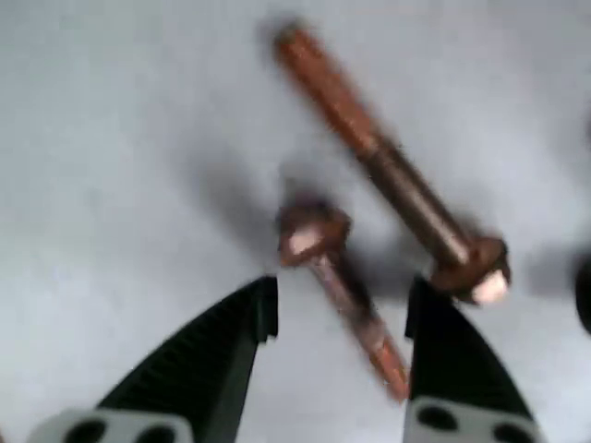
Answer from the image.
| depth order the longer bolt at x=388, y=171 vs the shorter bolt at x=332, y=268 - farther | The shorter bolt |
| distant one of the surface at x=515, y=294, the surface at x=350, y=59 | The surface at x=515, y=294 |
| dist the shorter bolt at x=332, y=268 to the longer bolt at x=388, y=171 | 0.035 metres |
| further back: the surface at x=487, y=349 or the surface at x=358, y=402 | The surface at x=358, y=402 |
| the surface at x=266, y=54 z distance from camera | 0.097 metres |
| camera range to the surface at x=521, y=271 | 0.111 metres |
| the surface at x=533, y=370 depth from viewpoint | 0.126 metres |
